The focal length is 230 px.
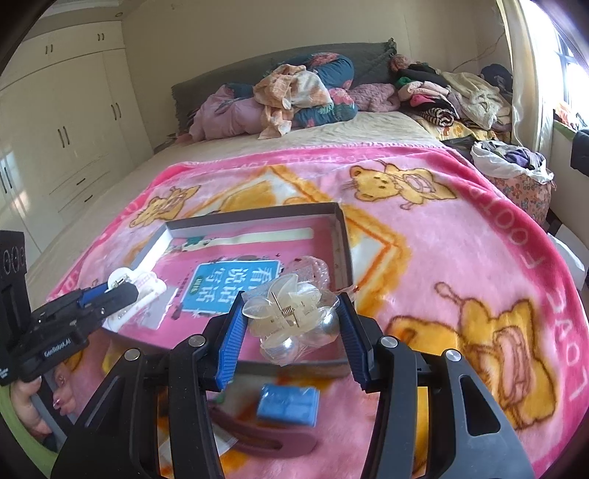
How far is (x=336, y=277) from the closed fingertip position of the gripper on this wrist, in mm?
132

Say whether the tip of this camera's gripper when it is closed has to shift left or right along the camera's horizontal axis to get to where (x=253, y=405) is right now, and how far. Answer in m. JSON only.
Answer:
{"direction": "left", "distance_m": 0.034}

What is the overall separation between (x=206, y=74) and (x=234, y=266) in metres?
2.319

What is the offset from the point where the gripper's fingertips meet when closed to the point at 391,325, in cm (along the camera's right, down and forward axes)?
(9.2, 4.3, 5.8)

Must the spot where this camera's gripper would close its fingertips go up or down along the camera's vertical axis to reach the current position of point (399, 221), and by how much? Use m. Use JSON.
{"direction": "up", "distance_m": 0.066}

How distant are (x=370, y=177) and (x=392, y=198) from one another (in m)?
0.100

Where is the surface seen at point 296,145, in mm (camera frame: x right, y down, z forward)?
(15, -357, 786)

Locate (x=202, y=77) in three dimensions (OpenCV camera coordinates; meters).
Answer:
(-0.897, -1.636, 1.676)

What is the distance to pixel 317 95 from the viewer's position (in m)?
0.934

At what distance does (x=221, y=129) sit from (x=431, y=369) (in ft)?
4.778

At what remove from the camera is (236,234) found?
0.352 m

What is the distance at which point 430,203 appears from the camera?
1.093 ft

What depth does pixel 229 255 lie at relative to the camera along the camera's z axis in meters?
0.313

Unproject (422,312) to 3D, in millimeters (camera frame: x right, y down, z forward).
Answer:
(129, 70, 190)

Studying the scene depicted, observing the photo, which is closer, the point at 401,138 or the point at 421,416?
the point at 421,416

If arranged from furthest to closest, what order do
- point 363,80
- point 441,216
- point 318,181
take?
point 363,80, point 318,181, point 441,216

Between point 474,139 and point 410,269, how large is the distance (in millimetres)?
1415

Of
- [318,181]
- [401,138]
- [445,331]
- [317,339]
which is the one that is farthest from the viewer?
[401,138]

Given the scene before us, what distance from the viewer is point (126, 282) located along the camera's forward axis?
6.01 inches

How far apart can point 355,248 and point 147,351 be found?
0.273 meters

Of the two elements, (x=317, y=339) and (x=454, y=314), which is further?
(x=454, y=314)

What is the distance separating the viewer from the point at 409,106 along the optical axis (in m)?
1.180

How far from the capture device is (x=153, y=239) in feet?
1.085

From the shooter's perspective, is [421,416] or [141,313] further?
[141,313]

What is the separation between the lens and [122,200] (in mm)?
781

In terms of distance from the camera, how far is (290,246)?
0.308 metres

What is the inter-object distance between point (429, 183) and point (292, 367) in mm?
428
